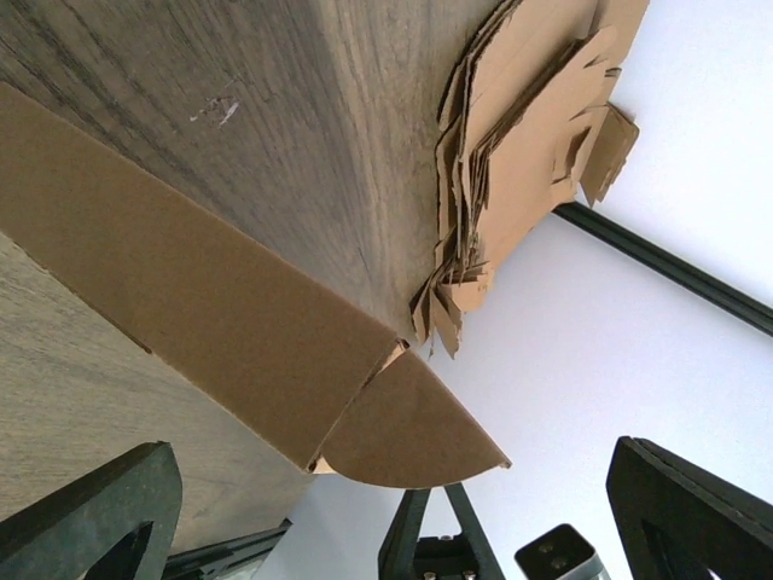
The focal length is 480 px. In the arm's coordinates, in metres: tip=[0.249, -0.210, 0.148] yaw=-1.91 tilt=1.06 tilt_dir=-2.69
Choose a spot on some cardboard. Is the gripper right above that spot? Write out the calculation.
Cardboard: pixel (298, 363)
Where the gripper would land: (2, 148)
Gap right in the image ≈ 0.002 m
Gap up in the image ≈ 0.015 m, after correcting for the viewing angle (in raw pixels, the point is below the landing spot)
Image right, in the arm's axes = (cos(yaw), sin(yaw)) = (cos(-1.91), sin(-1.91)) = (-0.333, -0.943)
Image up, in the arm's axes = (-sin(yaw), cos(yaw)) = (0.943, -0.333)
Move = gap right × image right + gap up × image up = 0.002 × (-0.333, -0.943) + 0.015 × (0.943, -0.333) = (0.013, -0.007) m
Target = tip + move = (0.249, -0.210) + (0.013, -0.007) = (0.262, -0.217) m
Distance to move = √(0.013² + (-0.007)²) = 0.015 m
Lined up (within 0.02 m)? 0.015 < 0.02, so yes
